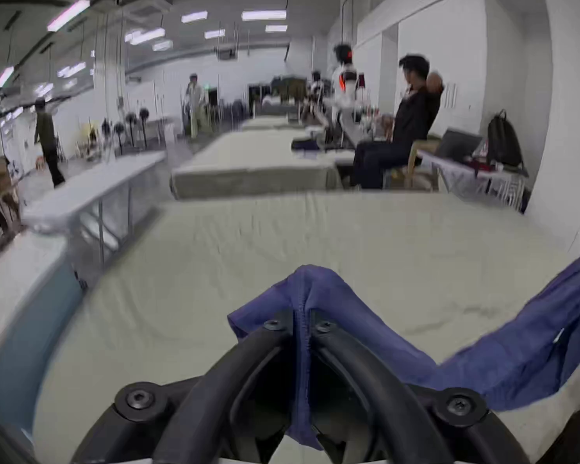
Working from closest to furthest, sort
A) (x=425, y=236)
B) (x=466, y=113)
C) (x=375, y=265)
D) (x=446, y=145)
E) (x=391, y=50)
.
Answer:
1. (x=375, y=265)
2. (x=425, y=236)
3. (x=446, y=145)
4. (x=466, y=113)
5. (x=391, y=50)

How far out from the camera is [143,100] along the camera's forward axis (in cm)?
503.8

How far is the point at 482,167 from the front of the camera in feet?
3.039

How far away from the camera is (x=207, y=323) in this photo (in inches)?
18.06

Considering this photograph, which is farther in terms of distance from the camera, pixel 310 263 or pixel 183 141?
pixel 183 141

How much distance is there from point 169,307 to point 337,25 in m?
8.312

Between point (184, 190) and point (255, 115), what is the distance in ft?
14.806

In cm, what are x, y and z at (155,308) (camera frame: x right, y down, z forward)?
(-33.8, 19.7, 47.8)

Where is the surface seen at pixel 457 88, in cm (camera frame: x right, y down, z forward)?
(160.2, -135.5, 141.3)

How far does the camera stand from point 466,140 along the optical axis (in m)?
0.936

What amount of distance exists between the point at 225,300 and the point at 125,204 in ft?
2.160

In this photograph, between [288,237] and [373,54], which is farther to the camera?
[373,54]

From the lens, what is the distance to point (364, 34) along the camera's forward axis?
333.7 centimetres

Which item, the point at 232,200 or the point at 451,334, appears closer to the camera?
the point at 451,334

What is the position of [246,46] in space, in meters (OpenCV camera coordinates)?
(-1.551, -5.956, 5.434)

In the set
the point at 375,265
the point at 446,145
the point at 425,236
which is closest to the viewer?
the point at 375,265

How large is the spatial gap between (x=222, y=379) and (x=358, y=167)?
6.188 ft

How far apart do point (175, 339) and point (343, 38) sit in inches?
285.95

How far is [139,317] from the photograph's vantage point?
448 mm

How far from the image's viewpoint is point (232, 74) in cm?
592.1

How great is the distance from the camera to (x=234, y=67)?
580.2 centimetres

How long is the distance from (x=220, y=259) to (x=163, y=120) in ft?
22.272

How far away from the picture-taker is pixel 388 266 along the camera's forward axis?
0.602m
